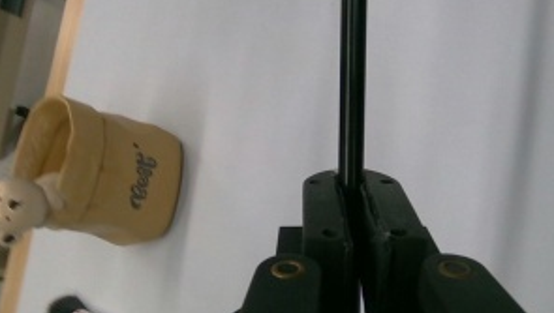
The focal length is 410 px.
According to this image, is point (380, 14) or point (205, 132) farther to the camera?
point (205, 132)

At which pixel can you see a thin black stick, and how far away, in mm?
(352, 70), 89 mm

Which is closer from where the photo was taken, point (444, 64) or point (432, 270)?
point (432, 270)

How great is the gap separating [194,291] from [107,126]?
0.366 ft

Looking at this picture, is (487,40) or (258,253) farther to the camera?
(258,253)

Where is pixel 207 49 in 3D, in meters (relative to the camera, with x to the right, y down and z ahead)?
(-0.048, -0.074, 0.292)

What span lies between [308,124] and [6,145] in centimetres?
209.3

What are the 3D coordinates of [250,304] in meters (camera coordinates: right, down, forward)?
(-0.004, 0.023, 0.062)

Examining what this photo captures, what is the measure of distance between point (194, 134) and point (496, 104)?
0.621 feet

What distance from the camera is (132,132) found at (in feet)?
0.843

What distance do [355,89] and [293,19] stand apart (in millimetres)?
170

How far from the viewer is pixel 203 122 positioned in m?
0.280

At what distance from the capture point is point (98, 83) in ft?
1.247

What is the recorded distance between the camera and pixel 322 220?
0.274ft

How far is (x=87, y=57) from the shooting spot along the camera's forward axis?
15.87 inches

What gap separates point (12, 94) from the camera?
53.18 inches

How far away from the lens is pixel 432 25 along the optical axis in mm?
191

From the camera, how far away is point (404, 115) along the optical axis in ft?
0.622
